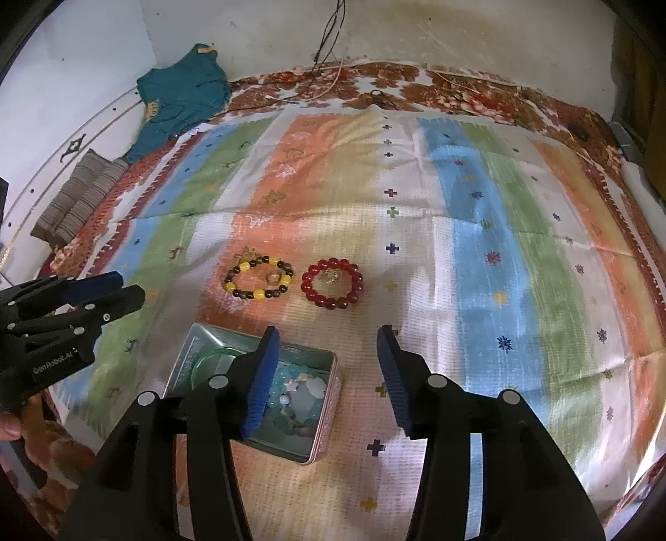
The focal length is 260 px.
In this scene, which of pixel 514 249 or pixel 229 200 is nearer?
pixel 514 249

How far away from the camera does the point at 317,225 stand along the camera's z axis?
34.6 centimetres

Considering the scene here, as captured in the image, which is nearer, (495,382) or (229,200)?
(495,382)

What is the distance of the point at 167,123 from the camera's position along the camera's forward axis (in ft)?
2.120

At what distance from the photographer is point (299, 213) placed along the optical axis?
14.20 inches

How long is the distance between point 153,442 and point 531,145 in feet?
2.645

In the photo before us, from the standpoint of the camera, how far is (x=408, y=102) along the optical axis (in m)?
0.591

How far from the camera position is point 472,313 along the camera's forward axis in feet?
0.843

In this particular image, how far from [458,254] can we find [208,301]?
32.1 cm

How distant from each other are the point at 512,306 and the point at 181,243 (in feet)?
1.570

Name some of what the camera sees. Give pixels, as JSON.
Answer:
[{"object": "green bangle", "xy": [217, 358]}]

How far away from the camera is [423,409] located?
2.68 inches

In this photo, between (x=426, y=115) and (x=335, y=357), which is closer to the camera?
(x=335, y=357)

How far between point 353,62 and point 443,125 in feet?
1.639

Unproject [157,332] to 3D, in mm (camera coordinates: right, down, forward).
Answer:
(-228, 78, 270)

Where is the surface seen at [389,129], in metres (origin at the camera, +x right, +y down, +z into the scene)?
(0.124, -0.312, 0.488)

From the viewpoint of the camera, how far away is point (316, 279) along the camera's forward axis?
0.306m

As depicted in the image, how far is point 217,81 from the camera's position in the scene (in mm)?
727
